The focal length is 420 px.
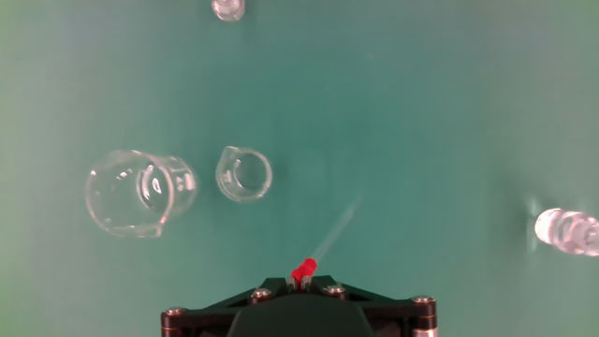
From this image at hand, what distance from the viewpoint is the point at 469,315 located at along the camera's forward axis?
1.803 feet

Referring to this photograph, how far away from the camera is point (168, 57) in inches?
20.52

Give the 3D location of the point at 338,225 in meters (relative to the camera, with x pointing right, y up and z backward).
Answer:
(0.045, -0.065, -0.540)

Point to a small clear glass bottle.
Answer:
(564, 230)

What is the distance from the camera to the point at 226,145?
0.532 m

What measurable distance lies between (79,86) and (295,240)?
33.1 cm

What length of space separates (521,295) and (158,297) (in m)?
0.469

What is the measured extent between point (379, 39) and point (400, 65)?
40 millimetres

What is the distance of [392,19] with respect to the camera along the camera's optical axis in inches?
20.17

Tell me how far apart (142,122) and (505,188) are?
462 mm

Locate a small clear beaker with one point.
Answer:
(244, 175)

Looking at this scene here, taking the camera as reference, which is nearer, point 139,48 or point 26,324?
point 139,48

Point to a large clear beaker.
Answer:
(138,191)

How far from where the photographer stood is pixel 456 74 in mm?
518

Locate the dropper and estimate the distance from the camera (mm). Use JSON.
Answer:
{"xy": [327, 238], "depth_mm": 542}

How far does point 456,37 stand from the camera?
513mm

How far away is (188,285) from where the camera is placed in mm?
551

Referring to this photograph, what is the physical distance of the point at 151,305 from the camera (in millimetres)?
554

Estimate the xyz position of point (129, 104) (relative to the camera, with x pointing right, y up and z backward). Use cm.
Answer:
(-21.6, 8.7, -52.8)
